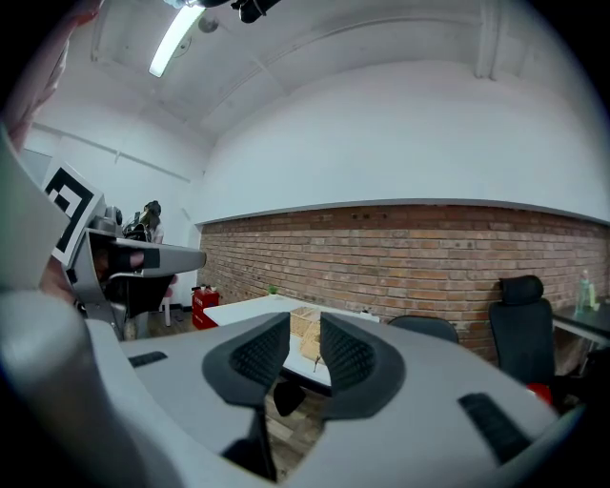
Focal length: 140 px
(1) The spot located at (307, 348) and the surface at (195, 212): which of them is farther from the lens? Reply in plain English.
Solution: The surface at (195, 212) is deeper.
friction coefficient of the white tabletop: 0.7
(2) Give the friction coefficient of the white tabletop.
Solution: 0.7
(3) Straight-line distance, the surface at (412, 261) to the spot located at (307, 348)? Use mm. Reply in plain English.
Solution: They're about 709 mm apart.
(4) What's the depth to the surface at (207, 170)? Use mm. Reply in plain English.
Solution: It's about 1970 mm away.
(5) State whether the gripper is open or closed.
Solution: The gripper is open, with a gap between its two black fingers.
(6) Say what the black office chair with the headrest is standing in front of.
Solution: The black office chair is in front of a brick wall.
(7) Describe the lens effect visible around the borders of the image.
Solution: Fisheye distortion with dark corners
